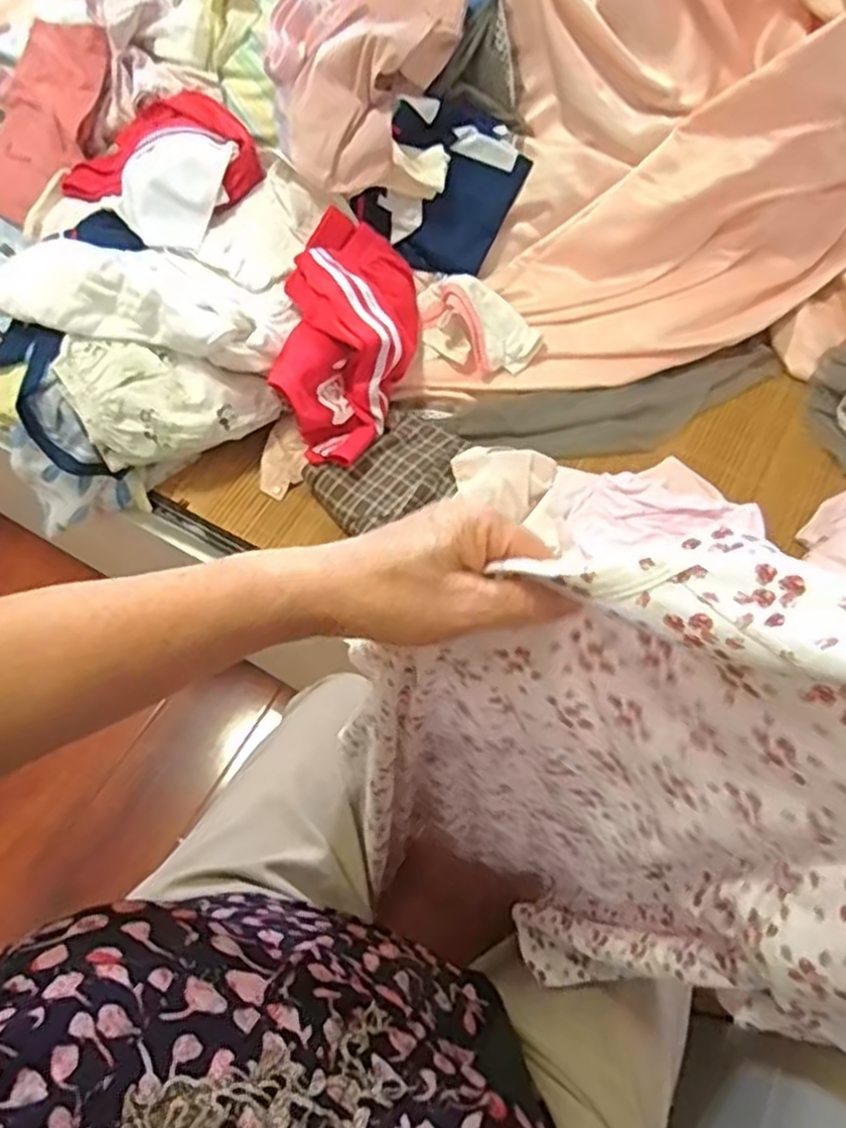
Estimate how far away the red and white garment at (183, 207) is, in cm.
87.2
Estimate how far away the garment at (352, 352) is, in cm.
85.3
